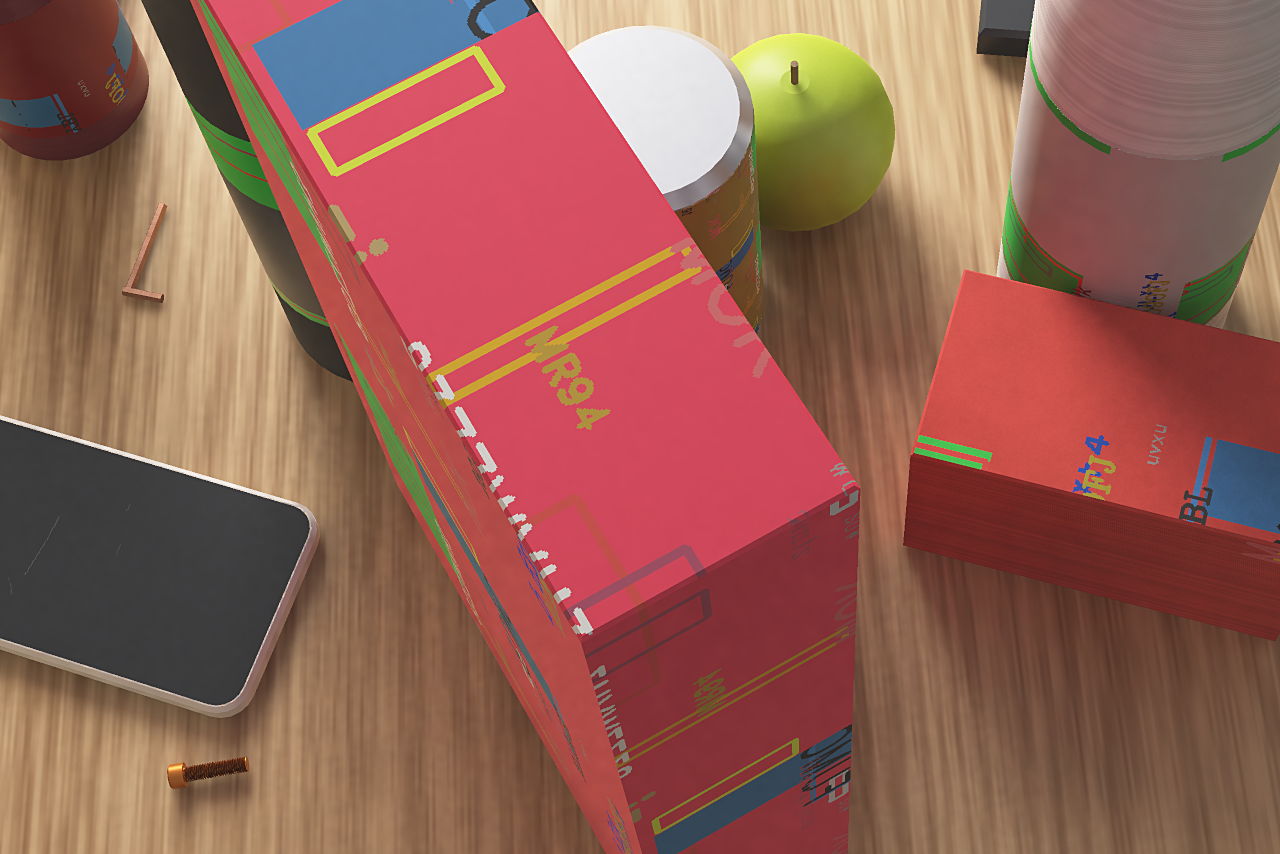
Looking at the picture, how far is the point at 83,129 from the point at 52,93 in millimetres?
25

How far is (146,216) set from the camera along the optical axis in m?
0.792

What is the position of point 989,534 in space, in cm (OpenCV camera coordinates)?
(10.7, 3.3, 68.8)

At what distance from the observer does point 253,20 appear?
456 millimetres

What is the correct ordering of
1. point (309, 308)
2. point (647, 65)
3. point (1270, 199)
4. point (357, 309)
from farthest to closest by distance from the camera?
point (1270, 199), point (309, 308), point (647, 65), point (357, 309)

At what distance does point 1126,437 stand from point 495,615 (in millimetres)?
194

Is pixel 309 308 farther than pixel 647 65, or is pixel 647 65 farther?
pixel 309 308

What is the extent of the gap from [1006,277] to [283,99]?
329 mm

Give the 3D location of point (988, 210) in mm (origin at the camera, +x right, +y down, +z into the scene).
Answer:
(119, -74, 767)

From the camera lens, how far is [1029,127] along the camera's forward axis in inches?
25.03

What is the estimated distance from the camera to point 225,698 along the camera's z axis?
70.3 cm

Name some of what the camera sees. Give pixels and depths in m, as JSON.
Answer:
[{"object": "bolt", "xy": [203, 771], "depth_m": 0.696}]

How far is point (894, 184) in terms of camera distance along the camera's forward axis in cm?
77.5

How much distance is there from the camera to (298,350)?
2.507 feet

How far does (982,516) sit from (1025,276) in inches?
3.05

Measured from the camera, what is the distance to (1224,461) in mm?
645

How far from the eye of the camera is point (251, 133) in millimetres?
531

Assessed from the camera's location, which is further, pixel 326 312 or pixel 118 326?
pixel 118 326
